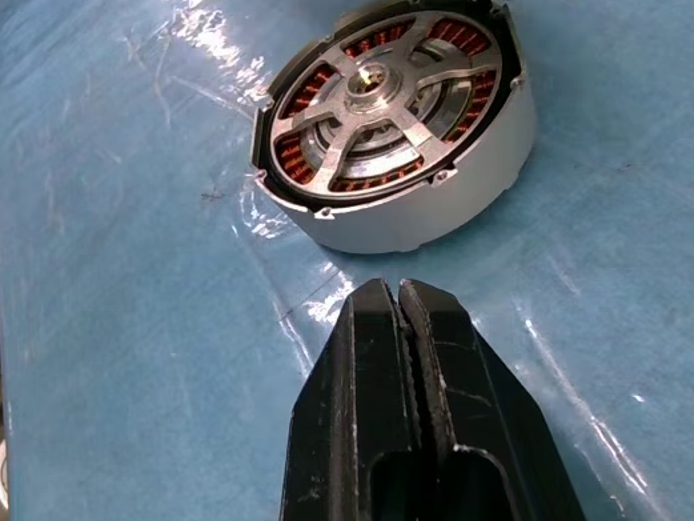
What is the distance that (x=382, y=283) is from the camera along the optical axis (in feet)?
0.314

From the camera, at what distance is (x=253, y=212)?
212 mm

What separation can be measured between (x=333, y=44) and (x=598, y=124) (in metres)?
0.093

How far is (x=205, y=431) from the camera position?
17.2 cm

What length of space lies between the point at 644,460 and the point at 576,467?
1.4 centimetres

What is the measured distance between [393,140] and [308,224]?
1.41 inches

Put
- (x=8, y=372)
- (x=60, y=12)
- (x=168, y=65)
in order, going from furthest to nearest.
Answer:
1. (x=60, y=12)
2. (x=168, y=65)
3. (x=8, y=372)

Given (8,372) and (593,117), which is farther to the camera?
(8,372)

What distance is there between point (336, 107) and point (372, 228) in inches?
1.78

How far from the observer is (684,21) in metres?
0.167

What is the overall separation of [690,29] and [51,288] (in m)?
0.276

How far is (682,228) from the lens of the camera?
0.137 metres

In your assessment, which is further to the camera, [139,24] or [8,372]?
[139,24]

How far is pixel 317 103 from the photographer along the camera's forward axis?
0.177 meters

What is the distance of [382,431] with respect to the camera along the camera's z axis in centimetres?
6.2

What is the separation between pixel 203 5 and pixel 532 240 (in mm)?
275

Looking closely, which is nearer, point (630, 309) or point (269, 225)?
point (630, 309)

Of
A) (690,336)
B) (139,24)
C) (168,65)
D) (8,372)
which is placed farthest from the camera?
(139,24)

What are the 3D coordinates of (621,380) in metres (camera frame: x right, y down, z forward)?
(0.066, 0.029, 0.129)

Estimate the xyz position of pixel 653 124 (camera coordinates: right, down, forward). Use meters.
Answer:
(0.090, -0.040, 0.155)

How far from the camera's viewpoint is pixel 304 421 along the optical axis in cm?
6.8

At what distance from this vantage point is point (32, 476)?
0.195 metres

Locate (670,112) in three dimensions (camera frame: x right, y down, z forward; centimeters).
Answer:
(9.4, -4.3, 15.4)
